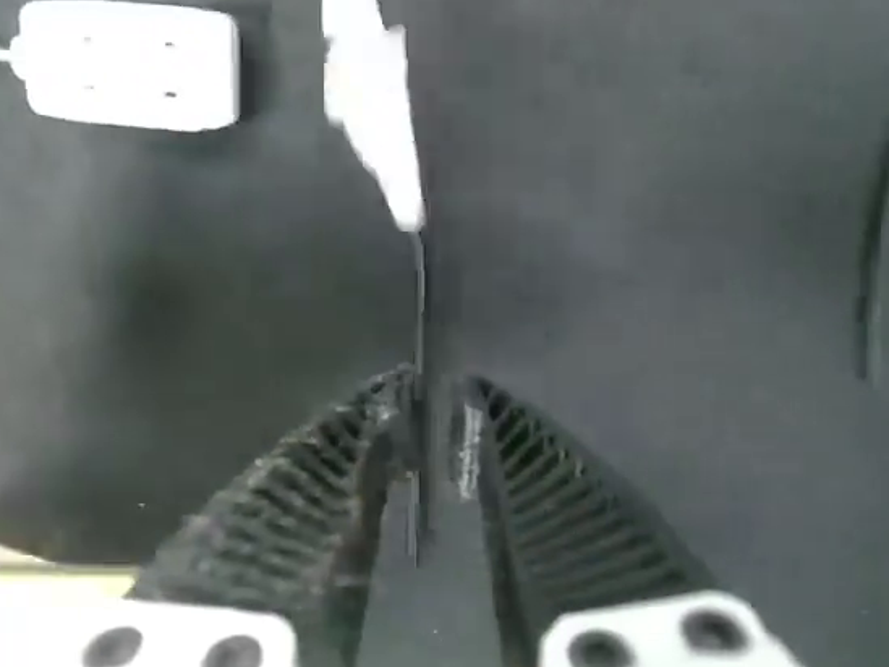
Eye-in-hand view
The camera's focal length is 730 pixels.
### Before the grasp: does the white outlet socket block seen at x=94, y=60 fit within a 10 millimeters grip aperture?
No.

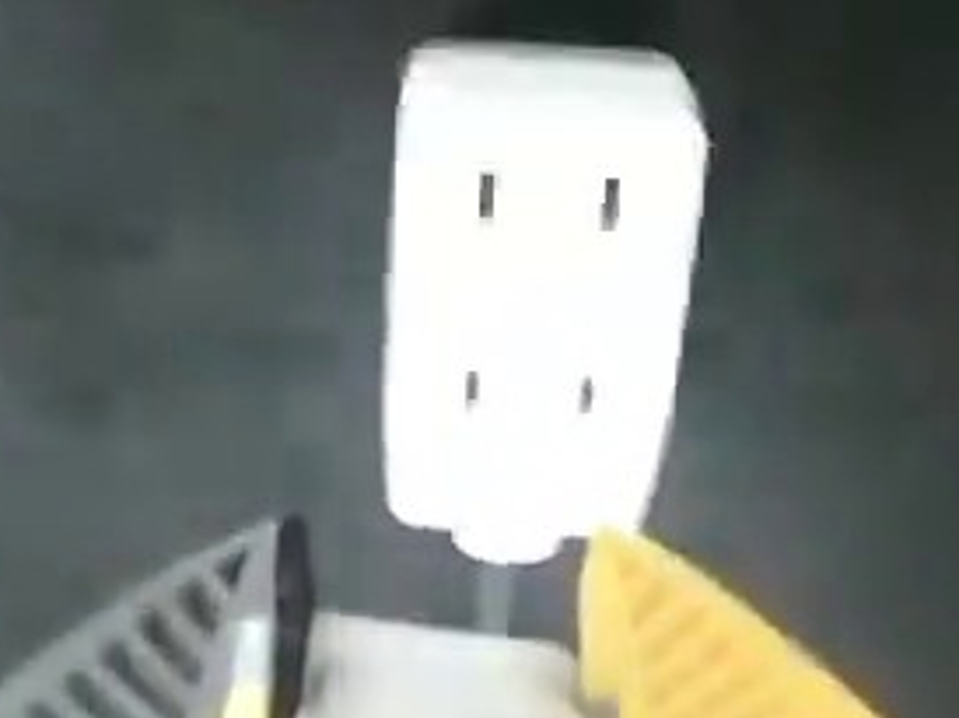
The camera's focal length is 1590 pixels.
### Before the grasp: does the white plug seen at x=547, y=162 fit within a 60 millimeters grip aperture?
Yes.

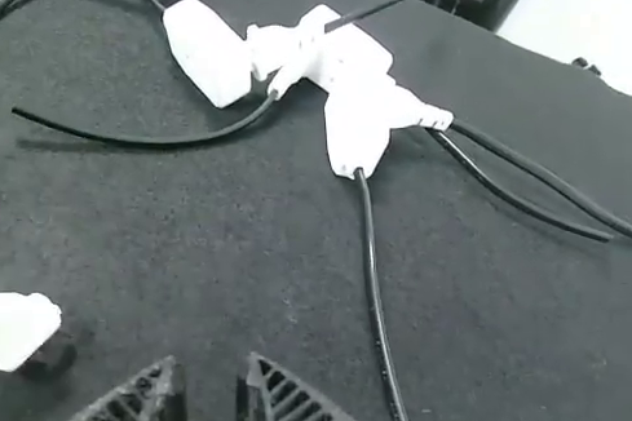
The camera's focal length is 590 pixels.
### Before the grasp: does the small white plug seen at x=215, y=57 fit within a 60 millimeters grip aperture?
Yes.

